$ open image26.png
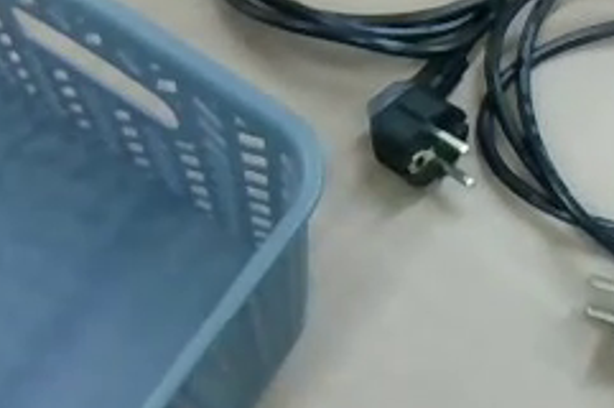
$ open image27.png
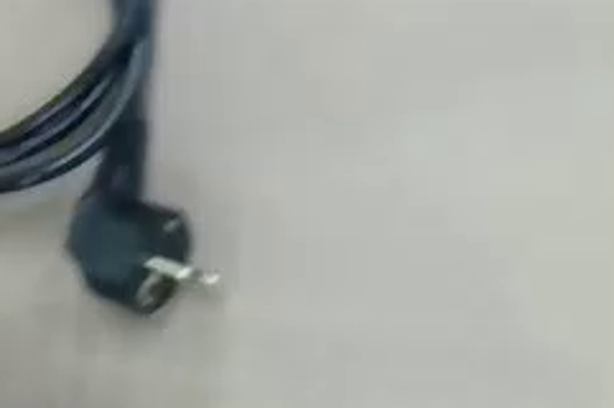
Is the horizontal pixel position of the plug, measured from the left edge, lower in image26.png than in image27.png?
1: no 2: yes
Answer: 1
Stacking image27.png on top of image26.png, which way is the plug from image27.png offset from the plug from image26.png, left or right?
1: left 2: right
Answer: 1
